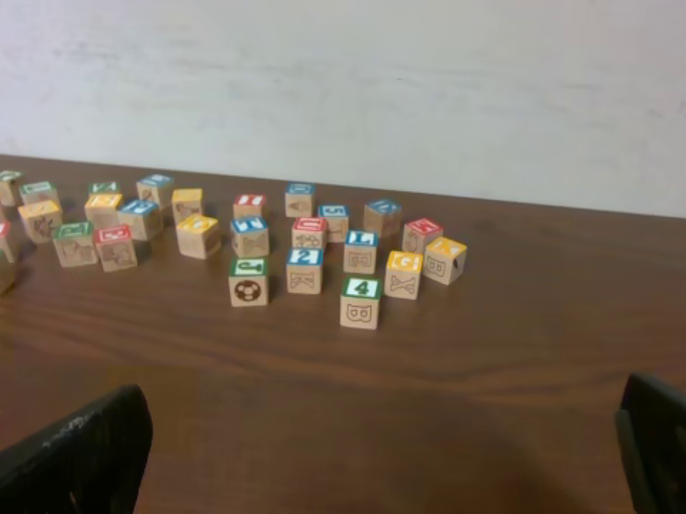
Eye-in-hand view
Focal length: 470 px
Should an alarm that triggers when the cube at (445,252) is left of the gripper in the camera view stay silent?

yes

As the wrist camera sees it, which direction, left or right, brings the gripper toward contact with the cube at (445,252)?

right

